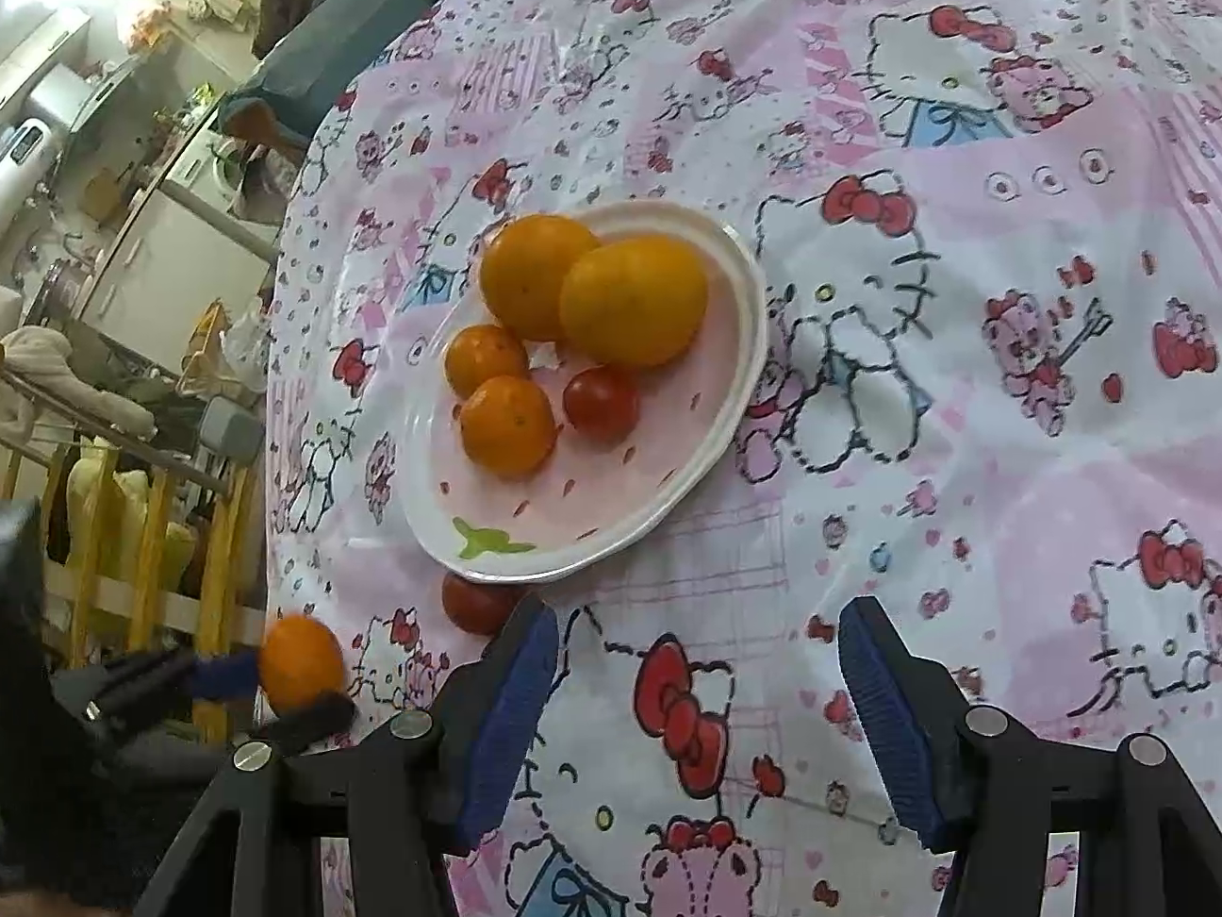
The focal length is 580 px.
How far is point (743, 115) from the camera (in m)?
0.28
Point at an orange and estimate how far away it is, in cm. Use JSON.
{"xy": [534, 250], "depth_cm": 24.7}
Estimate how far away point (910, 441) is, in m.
0.18
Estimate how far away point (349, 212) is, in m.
0.43
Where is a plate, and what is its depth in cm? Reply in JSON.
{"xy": [591, 501], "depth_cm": 24.1}
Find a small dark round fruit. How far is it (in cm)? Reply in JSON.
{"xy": [602, 403], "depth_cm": 23.4}
